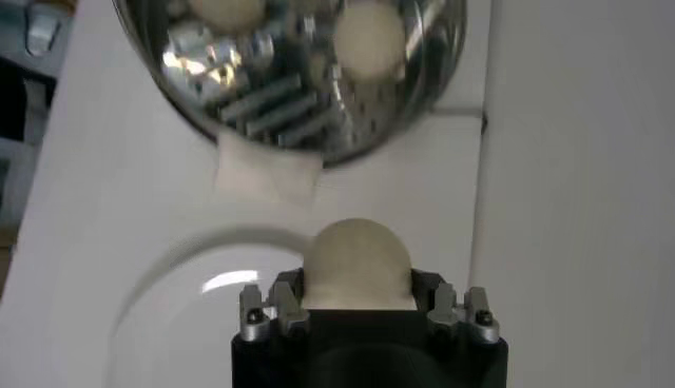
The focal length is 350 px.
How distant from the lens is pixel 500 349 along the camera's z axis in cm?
14.5

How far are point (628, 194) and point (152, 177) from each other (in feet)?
1.750

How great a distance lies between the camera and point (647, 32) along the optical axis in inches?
14.13

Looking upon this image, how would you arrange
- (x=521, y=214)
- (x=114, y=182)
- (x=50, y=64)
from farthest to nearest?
(x=50, y=64), (x=521, y=214), (x=114, y=182)

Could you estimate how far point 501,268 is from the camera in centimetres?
49.2

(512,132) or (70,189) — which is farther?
(512,132)

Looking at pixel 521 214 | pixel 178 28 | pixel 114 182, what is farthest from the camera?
pixel 521 214

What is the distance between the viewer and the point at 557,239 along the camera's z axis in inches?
16.32

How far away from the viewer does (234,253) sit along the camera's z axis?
437mm

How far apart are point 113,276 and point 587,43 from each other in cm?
64.0

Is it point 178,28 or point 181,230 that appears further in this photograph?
point 181,230

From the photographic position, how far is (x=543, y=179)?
44.8 cm

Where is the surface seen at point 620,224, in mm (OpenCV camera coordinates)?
(280, 26, 348)

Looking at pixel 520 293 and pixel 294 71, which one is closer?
pixel 294 71

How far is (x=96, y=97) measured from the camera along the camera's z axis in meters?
0.432

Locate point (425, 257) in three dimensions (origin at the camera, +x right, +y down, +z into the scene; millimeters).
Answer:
(126, 89, 523)

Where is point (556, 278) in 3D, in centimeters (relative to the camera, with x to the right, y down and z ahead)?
(25.2, 9.5, 40.7)

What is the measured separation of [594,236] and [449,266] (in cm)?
20.1

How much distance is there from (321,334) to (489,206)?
45.9 cm

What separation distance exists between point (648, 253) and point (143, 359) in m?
0.542

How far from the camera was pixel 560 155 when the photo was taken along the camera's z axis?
16.94 inches

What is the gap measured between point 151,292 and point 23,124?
68.8 cm

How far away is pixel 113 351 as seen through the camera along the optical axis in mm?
397
